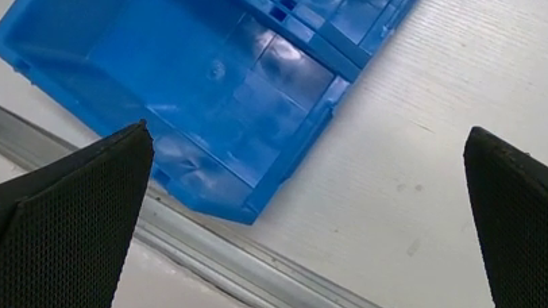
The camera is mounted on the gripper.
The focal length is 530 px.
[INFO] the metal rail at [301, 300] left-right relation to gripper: left
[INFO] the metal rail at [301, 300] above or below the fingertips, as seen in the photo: below
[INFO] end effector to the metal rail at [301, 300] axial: 6.0 centimetres
